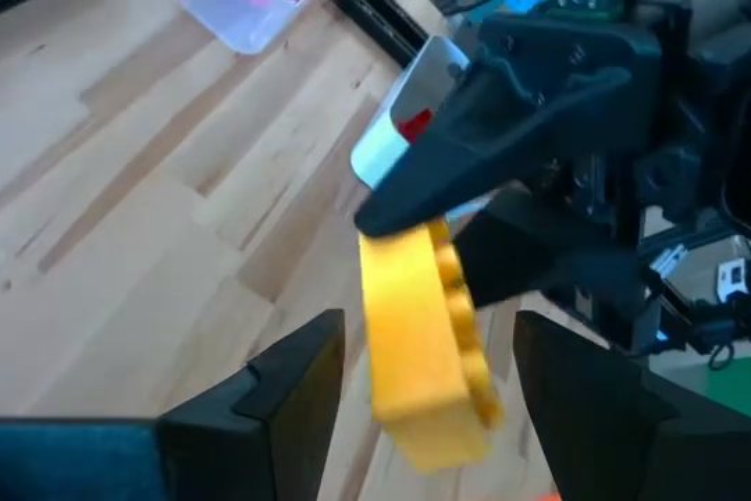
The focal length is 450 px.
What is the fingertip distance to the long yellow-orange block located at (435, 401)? Close to 1.7 centimeters.
